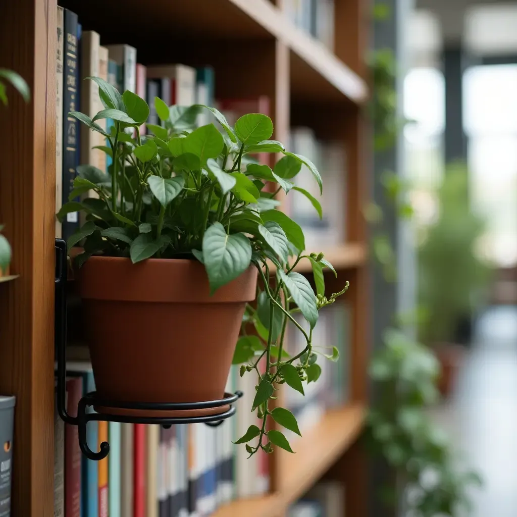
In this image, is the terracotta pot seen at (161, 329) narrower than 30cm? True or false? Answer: True
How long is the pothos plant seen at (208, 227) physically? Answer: Roughly 34.9cm
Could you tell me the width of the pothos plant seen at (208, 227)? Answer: Roughly 23.2cm
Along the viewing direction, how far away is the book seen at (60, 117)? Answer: Roughly 102.8cm
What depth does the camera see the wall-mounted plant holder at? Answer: Roughly 96.6cm
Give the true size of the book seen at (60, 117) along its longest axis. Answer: Roughly 22.4cm
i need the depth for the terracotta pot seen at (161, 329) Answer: Roughly 95.2cm
